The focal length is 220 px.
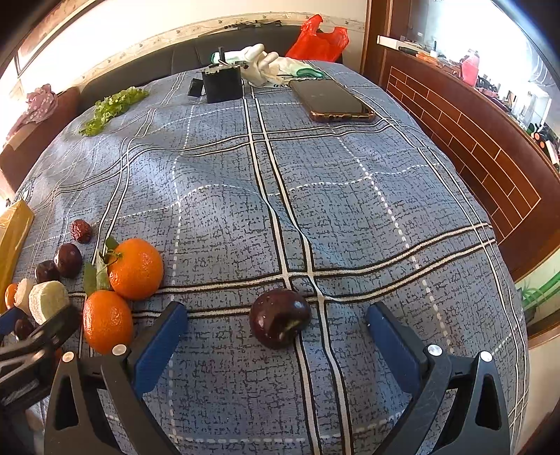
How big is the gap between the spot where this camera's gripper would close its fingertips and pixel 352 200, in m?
0.082

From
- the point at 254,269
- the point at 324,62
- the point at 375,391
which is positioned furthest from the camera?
the point at 324,62

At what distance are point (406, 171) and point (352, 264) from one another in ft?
0.326

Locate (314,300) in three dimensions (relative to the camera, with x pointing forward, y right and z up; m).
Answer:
(0.102, 0.018, -0.029)

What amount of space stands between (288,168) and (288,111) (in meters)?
0.109

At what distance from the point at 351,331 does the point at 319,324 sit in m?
0.017

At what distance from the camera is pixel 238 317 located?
0.106 meters

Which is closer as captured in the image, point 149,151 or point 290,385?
point 290,385

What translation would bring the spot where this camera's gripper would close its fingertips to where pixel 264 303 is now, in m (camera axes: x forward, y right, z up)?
(-0.037, -0.006, 0.009)

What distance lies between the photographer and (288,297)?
0.305 feet

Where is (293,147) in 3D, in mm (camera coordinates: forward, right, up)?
(177, 15, 83)

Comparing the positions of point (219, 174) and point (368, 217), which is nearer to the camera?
point (368, 217)

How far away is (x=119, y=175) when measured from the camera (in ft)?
0.582

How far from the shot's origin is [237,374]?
0.089 m

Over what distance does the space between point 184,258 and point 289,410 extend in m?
0.105

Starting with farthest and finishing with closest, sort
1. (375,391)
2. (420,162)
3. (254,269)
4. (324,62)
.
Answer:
1. (324,62)
2. (420,162)
3. (254,269)
4. (375,391)

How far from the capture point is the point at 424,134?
0.202m

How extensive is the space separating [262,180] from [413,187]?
11.7 centimetres

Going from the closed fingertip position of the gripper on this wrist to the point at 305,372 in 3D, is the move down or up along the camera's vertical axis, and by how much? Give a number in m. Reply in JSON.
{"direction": "down", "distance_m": 0.024}

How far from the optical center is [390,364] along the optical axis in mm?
72

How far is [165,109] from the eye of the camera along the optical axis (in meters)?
0.240

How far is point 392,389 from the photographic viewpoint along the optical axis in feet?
0.241

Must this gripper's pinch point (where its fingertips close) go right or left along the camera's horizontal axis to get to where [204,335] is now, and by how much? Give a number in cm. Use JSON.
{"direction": "left", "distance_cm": 3.9}

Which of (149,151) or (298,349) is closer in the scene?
(298,349)

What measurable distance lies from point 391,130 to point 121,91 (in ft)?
1.795

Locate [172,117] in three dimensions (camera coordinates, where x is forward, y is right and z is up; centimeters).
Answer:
(22.3, -13.7, 16.2)

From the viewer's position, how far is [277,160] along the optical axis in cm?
16.8
